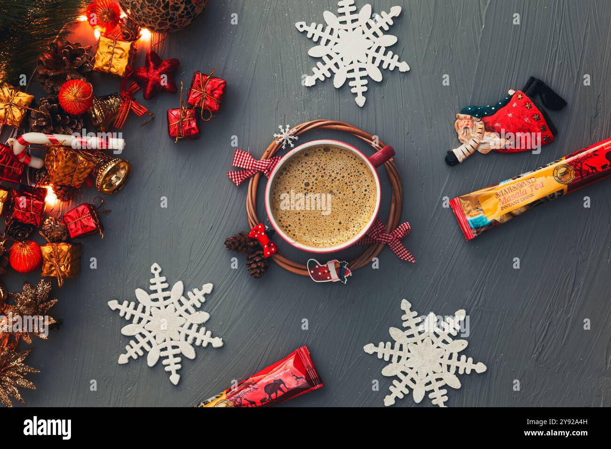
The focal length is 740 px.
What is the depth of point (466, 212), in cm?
58.4
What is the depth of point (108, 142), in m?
0.58
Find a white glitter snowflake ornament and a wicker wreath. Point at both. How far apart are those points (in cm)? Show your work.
White glitter snowflake ornament: at (424, 357), depth ≈ 58.7 cm
Wicker wreath: at (389, 170), depth ≈ 58.3 cm
Offset across the image ≈ 15.2 cm
Depth offset = 58.7 − 58.3 = 0.4 cm
Distance = √(offset across the image² + depth offset²) = √(15.2² + 0.4²) = 15.2 cm
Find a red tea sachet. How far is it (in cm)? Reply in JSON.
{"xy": [272, 384], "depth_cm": 57.8}
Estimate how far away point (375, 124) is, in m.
0.59
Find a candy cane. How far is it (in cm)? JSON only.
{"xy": [59, 140], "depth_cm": 57.5}
